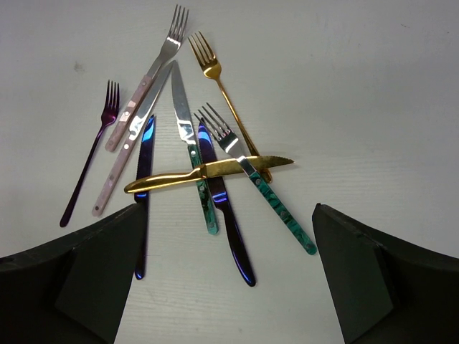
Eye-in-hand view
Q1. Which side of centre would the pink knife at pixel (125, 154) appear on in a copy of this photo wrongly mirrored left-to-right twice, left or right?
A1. Left.

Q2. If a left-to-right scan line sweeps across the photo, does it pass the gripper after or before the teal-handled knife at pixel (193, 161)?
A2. After.

